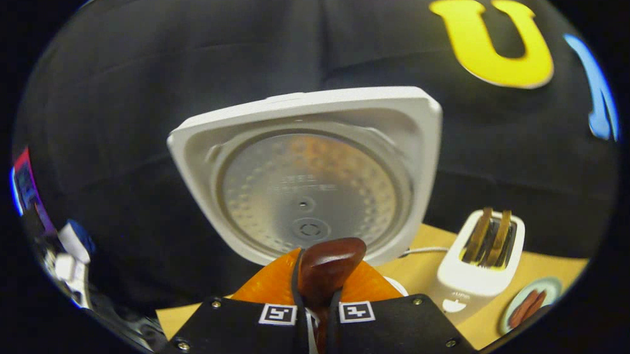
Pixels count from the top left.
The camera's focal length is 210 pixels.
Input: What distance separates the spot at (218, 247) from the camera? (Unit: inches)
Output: Approx. 32.7 in
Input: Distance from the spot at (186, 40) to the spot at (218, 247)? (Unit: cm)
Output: Approx. 103.1 cm
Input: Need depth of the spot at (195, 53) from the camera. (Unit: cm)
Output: Approx. 53.3 cm
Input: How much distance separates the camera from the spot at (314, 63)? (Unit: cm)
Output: Approx. 63.2 cm
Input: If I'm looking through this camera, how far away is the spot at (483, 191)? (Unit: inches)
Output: Approx. 15.2 in
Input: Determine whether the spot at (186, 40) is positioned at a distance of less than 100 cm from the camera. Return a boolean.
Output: True
